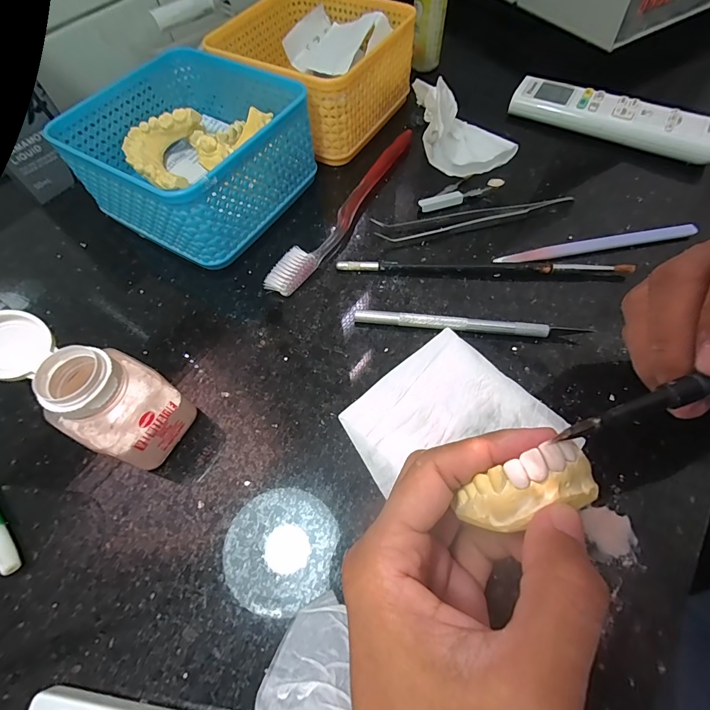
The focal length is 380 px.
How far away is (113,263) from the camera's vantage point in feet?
0.88

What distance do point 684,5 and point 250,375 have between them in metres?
0.56

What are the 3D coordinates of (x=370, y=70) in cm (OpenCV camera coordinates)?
(1.1, -20.9, 27.6)

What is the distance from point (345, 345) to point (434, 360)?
0.05 metres

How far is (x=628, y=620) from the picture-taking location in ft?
0.52

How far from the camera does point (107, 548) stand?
0.590 ft

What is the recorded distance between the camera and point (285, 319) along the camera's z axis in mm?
241

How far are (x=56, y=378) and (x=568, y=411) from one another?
0.806ft

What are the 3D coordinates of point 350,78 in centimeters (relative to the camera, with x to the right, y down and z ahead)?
(-0.3, -19.1, 26.0)

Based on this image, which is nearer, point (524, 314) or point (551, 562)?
point (551, 562)

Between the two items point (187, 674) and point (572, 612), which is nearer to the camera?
point (572, 612)

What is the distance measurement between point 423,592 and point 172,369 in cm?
18.3

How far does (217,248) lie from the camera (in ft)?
0.81

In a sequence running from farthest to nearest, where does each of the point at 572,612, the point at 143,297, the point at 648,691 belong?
the point at 143,297, the point at 648,691, the point at 572,612

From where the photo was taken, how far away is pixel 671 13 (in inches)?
14.84

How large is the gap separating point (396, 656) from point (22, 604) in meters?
0.18

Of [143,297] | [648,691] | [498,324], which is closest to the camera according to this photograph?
[648,691]

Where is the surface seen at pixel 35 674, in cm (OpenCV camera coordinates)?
(-13.4, 13.4, 15.8)

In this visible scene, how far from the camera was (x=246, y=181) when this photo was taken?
238 mm

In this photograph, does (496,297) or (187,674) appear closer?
(187,674)

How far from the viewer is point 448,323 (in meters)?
0.23

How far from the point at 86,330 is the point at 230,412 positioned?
11.5cm

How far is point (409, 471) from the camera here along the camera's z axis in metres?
0.14
